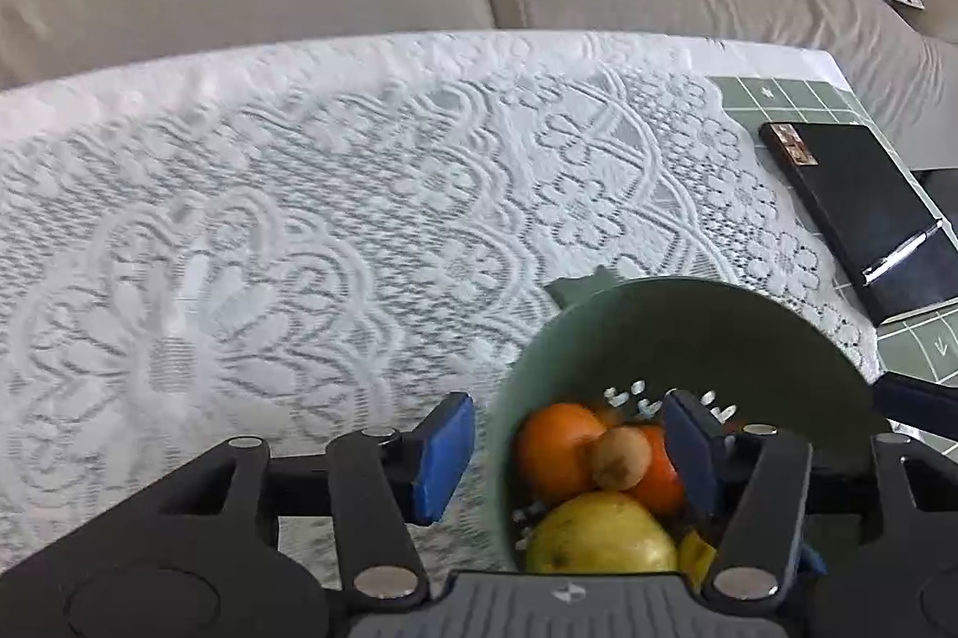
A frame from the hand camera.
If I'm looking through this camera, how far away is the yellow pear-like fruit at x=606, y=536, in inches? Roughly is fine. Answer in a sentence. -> The yellow pear-like fruit at x=606, y=536 is at a depth of 9 in.
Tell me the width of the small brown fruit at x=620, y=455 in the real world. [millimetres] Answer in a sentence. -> To grasp the small brown fruit at x=620, y=455, the gripper must open about 27 mm.
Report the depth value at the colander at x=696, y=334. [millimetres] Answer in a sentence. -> The distance from the camera to the colander at x=696, y=334 is 309 mm.
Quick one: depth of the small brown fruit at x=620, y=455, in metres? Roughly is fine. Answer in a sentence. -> The small brown fruit at x=620, y=455 lies at roughly 0.25 m from the camera.
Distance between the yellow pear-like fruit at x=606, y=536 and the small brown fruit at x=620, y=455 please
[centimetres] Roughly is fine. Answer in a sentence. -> From the yellow pear-like fruit at x=606, y=536 to the small brown fruit at x=620, y=455 it is 4 cm.
